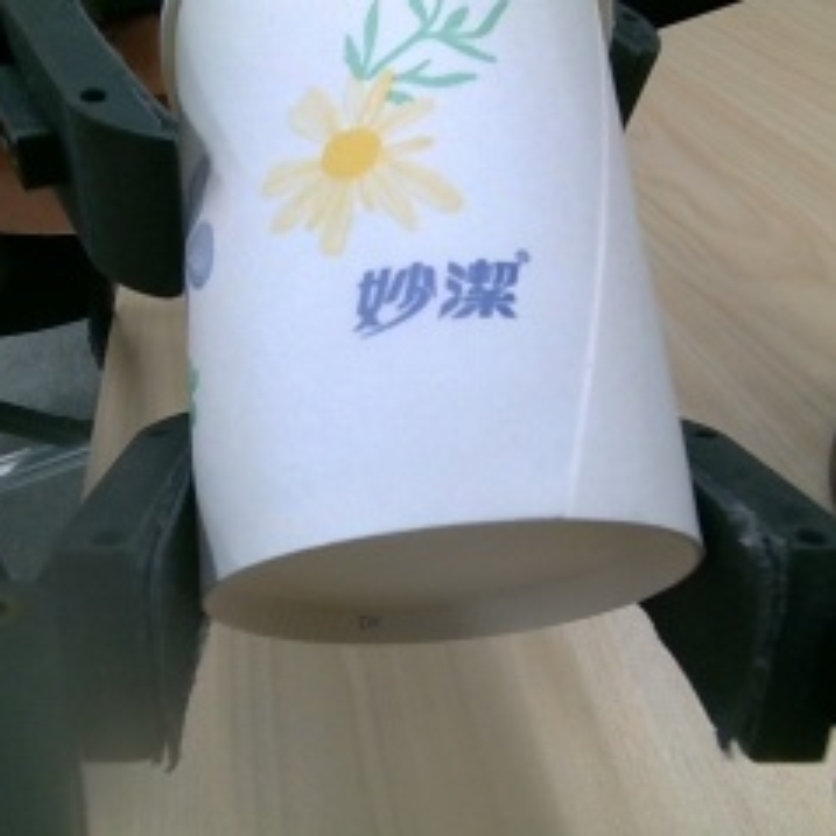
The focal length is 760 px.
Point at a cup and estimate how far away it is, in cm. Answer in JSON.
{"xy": [445, 477], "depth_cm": 5.7}
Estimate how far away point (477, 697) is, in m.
0.172
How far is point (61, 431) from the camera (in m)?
1.366
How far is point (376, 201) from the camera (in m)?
0.062
